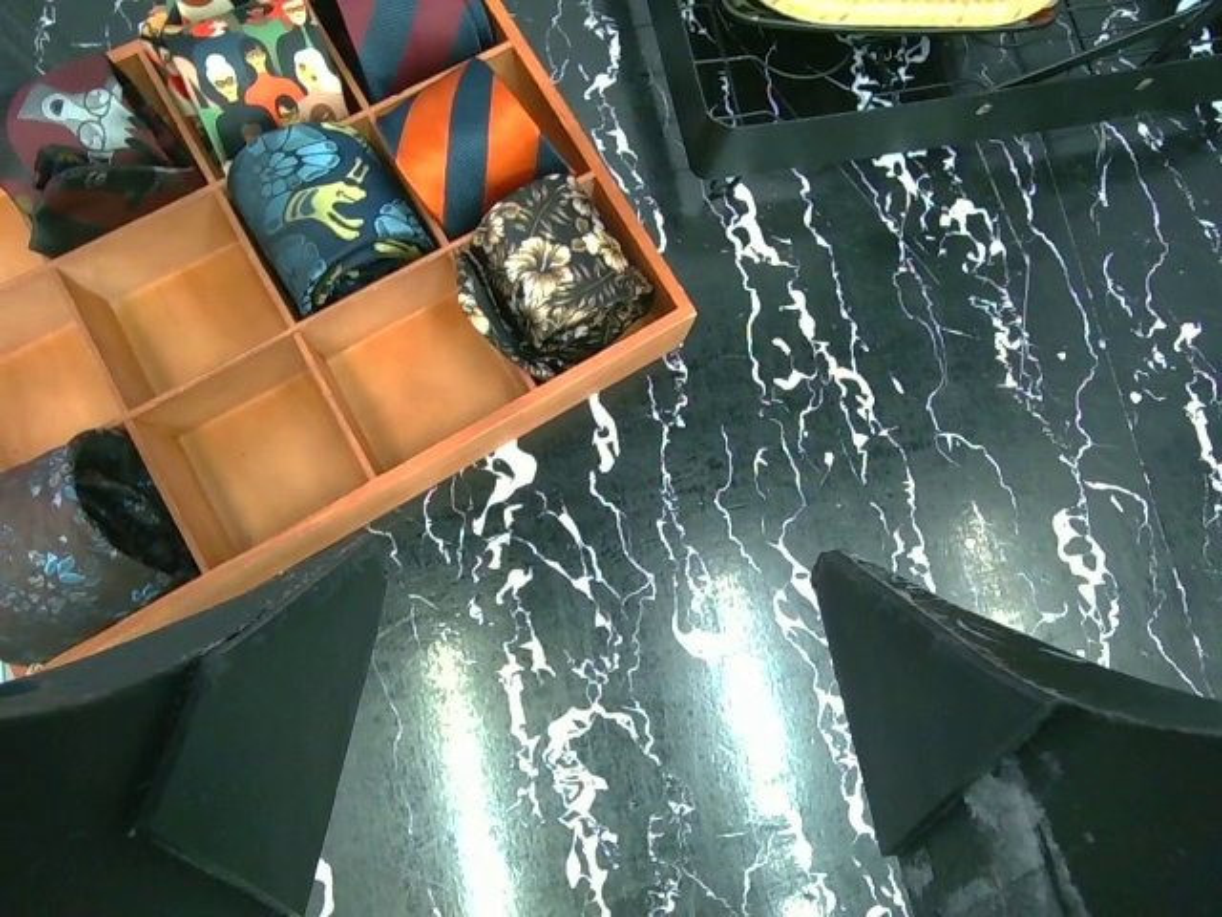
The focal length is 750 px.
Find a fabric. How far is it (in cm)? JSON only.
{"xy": [464, 142], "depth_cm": 34.2}
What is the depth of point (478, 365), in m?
0.397
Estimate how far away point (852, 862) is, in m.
0.375
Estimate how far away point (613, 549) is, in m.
0.392
